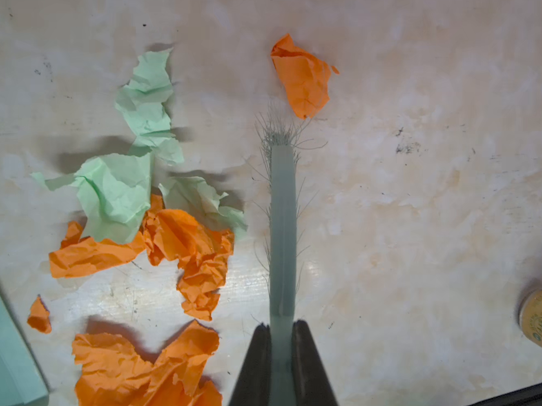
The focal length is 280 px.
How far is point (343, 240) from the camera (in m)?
0.260
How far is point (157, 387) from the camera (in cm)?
22.6
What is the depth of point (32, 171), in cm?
19.7
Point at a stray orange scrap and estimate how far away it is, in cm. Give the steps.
Position in the image: (133, 394)
Endpoints: (76, 384), (201, 377)
Size in the image = √((201 − 76)² + (384 − 377)²) = 125 px
Physical size ≈ 9.8 cm
Depth = focal length × physical size / size in the image = 280 × 9.8 / 125 = 22.0 cm
